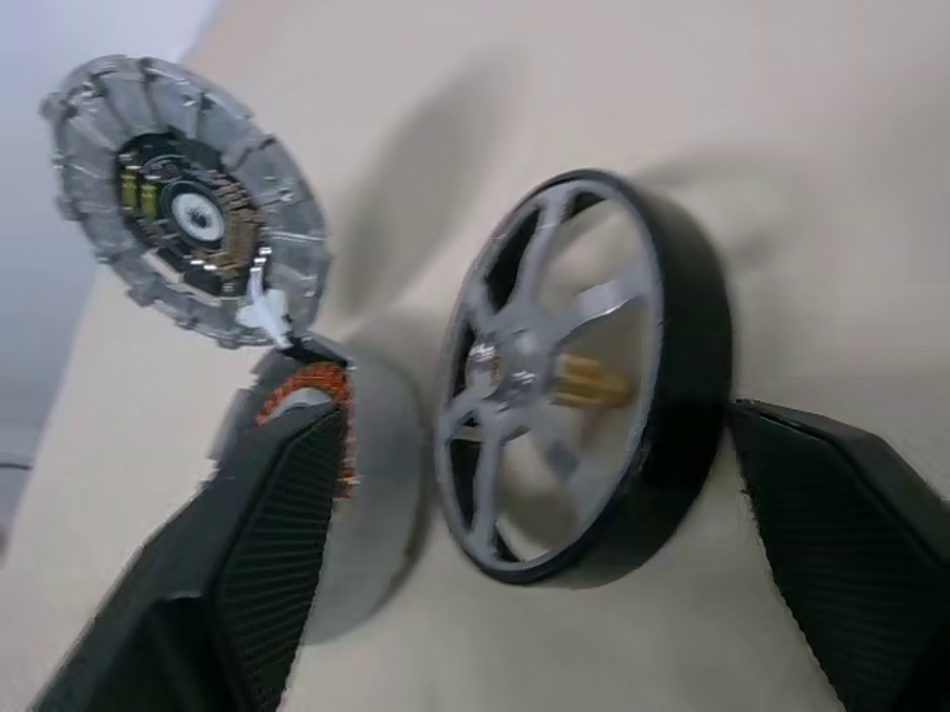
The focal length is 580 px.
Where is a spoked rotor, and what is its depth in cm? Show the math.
Pixel: (572, 380)
Opposite edges: (564, 579), (607, 174)
Size in the image = √((607 − 564)² + (579 − 174)²) = 407 px
True size ≈ 7.0 cm
Depth = focal length × true size / size in the image = 580 × 7.0 / 407 = 10.0 cm
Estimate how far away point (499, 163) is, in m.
0.182
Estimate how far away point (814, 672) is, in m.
0.080
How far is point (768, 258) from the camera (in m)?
0.105
